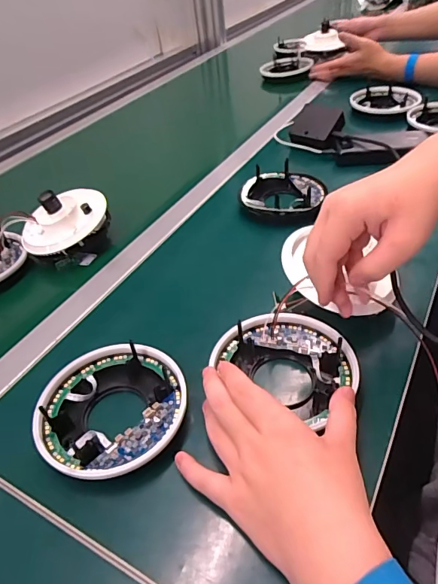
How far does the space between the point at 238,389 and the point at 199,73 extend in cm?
121.6

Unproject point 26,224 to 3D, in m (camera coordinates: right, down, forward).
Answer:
(-0.267, -0.094, 0.602)

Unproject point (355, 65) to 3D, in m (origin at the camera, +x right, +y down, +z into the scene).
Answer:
(0.306, -0.506, 0.970)

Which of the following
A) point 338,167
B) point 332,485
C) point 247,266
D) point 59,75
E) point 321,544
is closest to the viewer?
point 321,544

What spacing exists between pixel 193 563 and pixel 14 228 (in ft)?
1.606

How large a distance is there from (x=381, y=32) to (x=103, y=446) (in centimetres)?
119.6

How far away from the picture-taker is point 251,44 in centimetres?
141.4

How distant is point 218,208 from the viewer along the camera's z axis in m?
0.660

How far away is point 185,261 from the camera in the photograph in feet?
1.882

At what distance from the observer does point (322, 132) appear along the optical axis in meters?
0.737

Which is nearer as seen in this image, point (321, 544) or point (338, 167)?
point (321, 544)

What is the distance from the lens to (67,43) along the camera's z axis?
1.240m

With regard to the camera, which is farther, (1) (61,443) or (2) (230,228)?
(2) (230,228)

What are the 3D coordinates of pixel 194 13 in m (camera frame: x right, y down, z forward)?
(-0.081, -0.923, 1.436)

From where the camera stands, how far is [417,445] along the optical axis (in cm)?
48.6

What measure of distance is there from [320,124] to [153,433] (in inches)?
23.44

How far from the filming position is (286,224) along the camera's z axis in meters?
0.593

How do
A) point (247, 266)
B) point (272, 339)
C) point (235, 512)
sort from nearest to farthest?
1. point (235, 512)
2. point (272, 339)
3. point (247, 266)

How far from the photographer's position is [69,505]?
1.127ft

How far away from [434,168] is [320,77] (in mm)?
799

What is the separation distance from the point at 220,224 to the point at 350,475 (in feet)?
1.348

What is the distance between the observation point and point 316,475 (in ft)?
0.942
